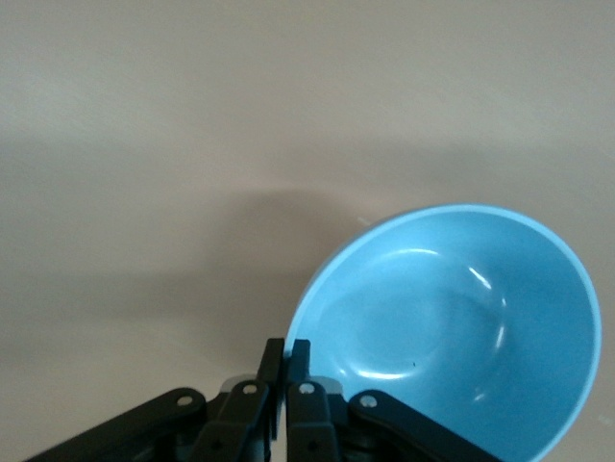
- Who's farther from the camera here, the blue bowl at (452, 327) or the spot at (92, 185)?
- the spot at (92, 185)
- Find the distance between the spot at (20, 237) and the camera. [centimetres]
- 22.5 centimetres
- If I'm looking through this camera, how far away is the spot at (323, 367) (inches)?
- 7.1 inches
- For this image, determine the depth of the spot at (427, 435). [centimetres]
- 9.5 centimetres
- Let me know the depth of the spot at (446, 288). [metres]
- 0.180 metres
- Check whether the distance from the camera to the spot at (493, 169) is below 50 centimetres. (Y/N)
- Y
